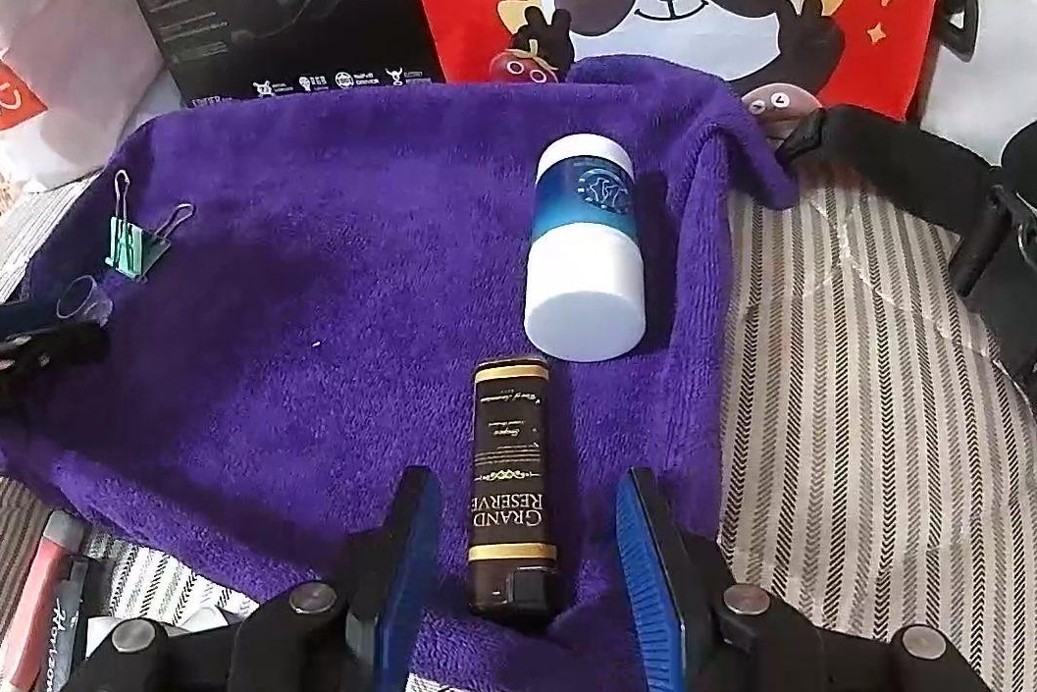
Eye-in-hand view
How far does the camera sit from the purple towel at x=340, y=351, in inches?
8.2 inches
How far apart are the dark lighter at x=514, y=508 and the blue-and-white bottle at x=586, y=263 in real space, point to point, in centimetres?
7.0 centimetres
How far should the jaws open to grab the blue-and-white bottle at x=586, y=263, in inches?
1.3 inches
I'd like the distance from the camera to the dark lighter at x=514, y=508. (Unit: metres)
0.153 metres
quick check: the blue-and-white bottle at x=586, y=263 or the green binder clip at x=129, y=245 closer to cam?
the blue-and-white bottle
